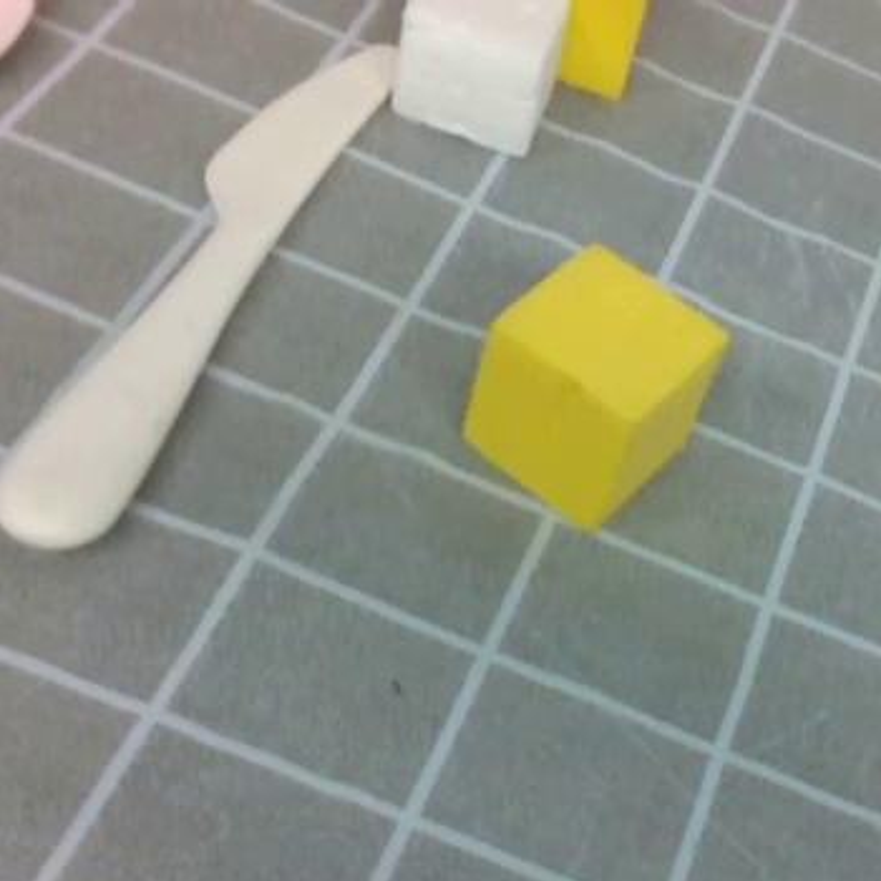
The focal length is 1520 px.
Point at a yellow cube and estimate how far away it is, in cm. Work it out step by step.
Location: (597, 383)
Edges: (516, 482), (660, 285)
Size in pixels = sqrt((660 - 516)^2 + (482 - 285)^2) = 244 px
Actual size: about 4.9 cm
Distance = focal length * actual size / size in pixels = 1520 * 4.9 / 244 = 30.5 cm
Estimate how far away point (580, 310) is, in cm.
29.9
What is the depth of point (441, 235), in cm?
35.3
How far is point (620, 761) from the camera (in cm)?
28.5
